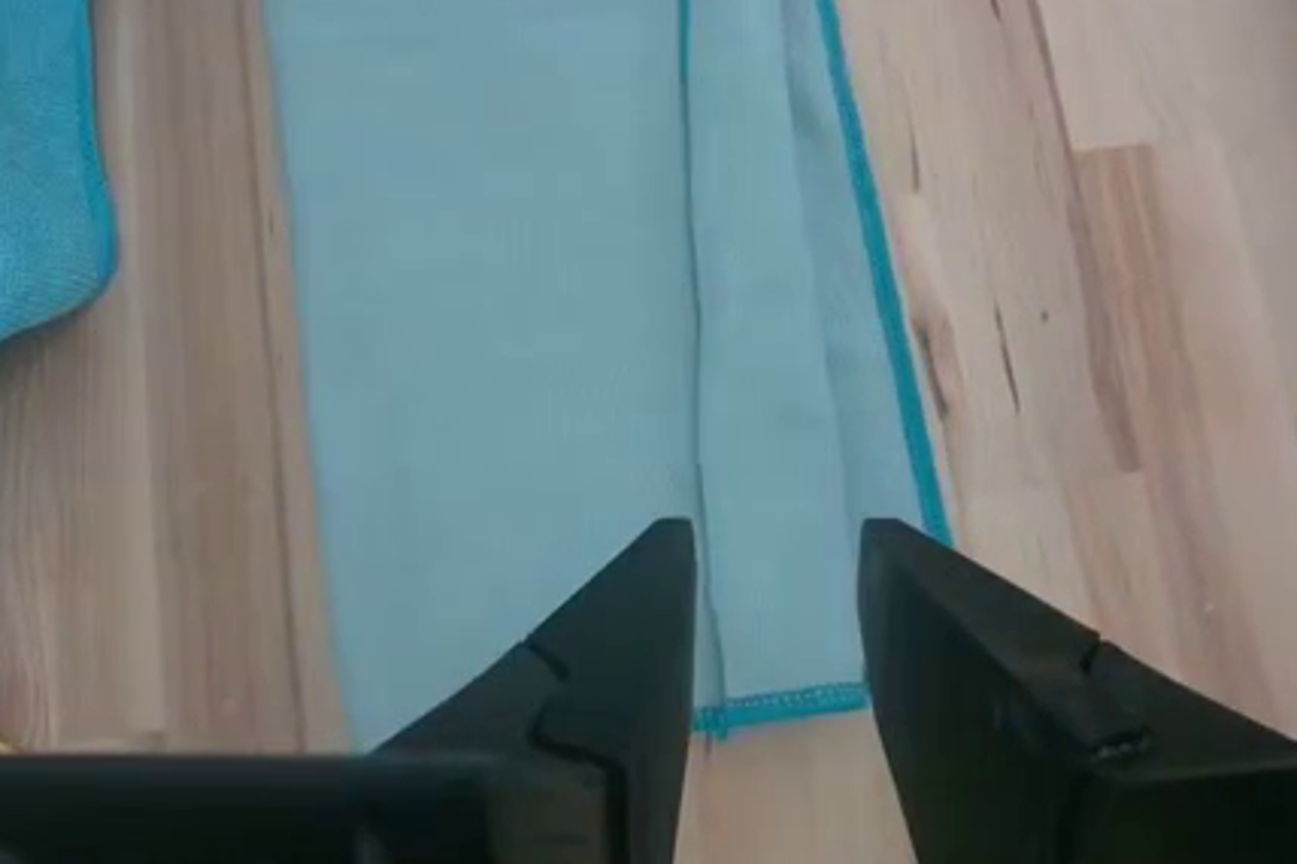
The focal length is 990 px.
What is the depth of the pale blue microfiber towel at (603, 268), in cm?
27.1
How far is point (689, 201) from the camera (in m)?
0.273
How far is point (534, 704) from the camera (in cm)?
6.4
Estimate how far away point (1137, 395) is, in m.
0.266
